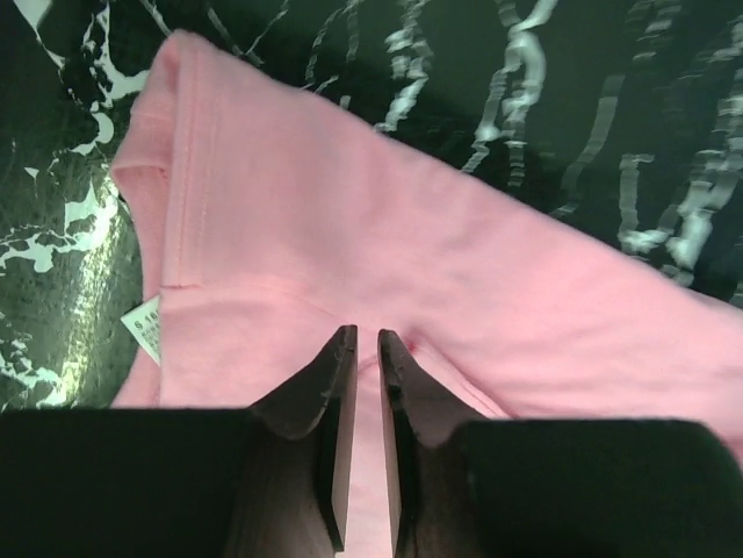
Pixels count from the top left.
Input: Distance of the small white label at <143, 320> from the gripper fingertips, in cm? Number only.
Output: 9.4
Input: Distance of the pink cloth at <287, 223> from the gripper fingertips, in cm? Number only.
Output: 6.1
